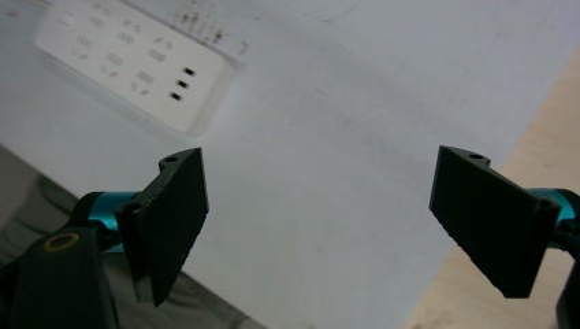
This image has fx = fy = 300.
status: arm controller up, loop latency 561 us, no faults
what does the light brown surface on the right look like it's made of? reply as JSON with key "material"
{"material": "wood"}
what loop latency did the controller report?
561 us
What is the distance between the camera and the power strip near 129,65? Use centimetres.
30.6cm
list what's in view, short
white power strip, pale tabletop, black gripper jaws, grey-green fabric
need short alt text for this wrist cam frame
Open gripper above a mostly bare table
